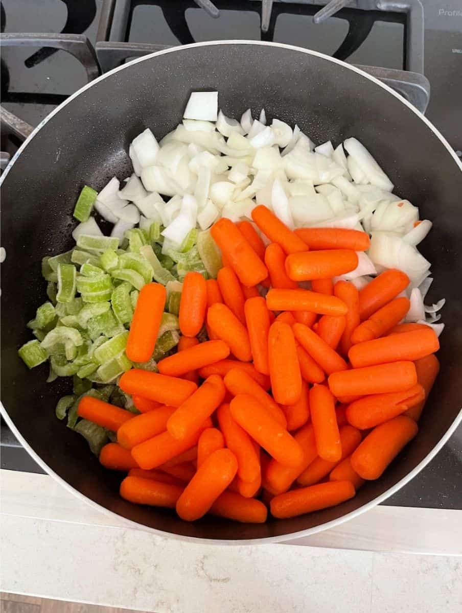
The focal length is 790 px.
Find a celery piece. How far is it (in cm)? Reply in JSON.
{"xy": [122, 303], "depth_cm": 53.7}
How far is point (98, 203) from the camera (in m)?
0.582
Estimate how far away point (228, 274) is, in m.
0.536
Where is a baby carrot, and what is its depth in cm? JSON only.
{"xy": [394, 348], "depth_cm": 49.6}
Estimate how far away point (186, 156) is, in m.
0.580
